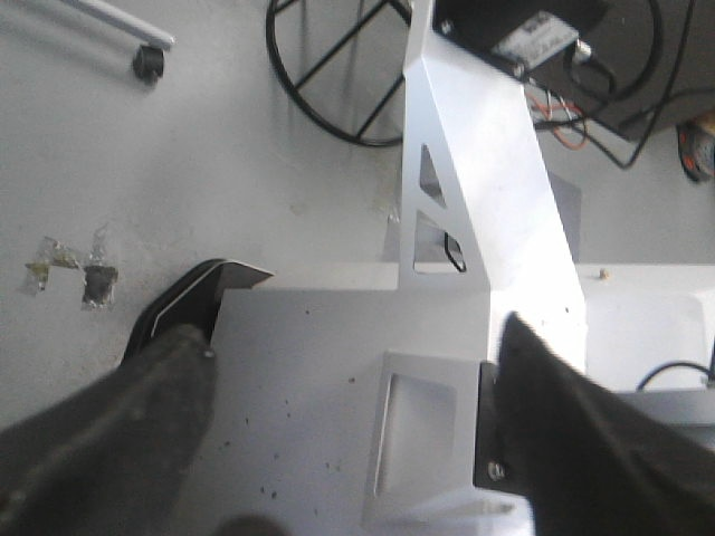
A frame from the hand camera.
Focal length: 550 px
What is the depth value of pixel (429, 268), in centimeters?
54.6 centimeters.

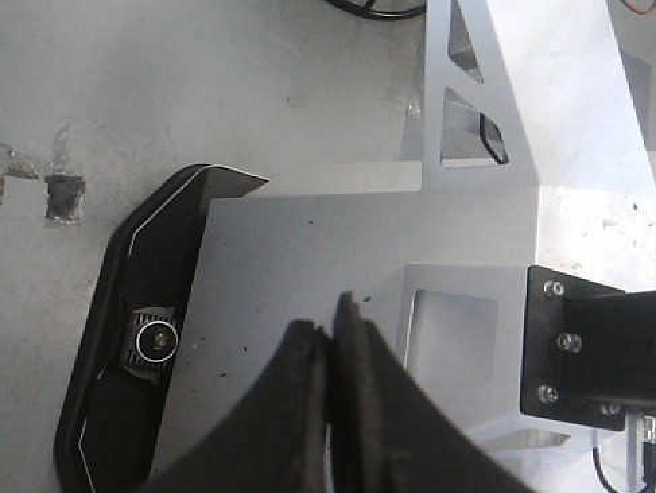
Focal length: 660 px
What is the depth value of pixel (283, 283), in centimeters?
67.7 centimeters.

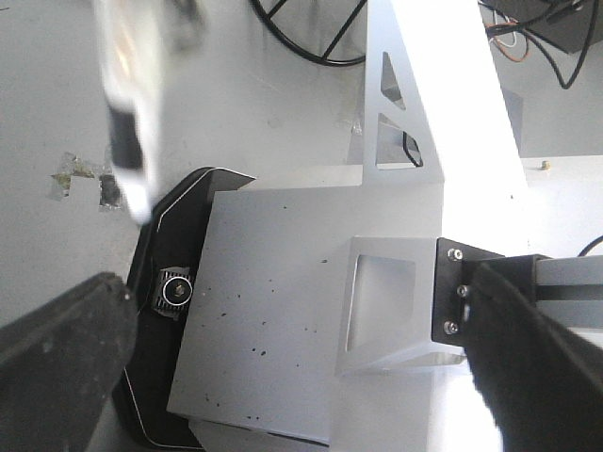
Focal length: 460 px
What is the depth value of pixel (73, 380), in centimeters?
8.2 centimeters.

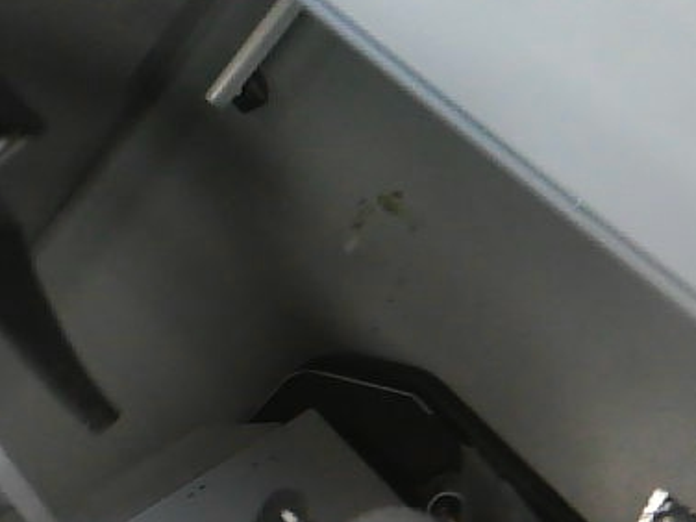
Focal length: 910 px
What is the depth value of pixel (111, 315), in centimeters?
130.1 centimeters.

